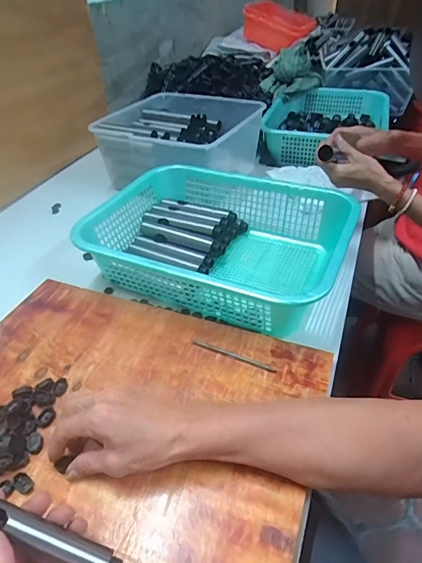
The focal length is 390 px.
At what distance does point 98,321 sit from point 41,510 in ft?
0.88

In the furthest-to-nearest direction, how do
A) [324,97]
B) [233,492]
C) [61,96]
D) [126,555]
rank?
[324,97]
[61,96]
[233,492]
[126,555]

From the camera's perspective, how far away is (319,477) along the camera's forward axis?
346 millimetres

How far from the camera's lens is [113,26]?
1.06 meters

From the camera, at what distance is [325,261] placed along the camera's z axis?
628 mm

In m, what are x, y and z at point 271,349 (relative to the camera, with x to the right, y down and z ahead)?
(0.078, 0.088, 0.497)

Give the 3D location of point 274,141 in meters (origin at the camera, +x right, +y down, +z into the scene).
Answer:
(0.156, -0.341, 0.940)

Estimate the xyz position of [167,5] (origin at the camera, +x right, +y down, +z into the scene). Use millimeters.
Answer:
(-145, -910, 1273)

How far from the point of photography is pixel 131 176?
85.5cm

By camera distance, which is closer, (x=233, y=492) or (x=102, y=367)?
(x=233, y=492)

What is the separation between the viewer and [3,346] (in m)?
0.52

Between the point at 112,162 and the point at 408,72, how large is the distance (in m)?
0.91

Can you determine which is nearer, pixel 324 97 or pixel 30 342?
pixel 30 342

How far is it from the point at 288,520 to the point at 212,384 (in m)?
0.16

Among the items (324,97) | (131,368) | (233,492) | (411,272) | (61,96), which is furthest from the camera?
(324,97)

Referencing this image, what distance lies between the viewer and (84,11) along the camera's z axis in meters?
0.94

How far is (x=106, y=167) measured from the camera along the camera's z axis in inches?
34.11

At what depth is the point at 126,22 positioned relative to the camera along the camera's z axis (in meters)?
1.10

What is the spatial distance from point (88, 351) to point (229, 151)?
0.64 metres

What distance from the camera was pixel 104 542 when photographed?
341 millimetres

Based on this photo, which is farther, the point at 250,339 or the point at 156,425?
the point at 250,339

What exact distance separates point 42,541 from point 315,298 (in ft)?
1.13

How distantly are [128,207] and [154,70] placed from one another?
793 millimetres
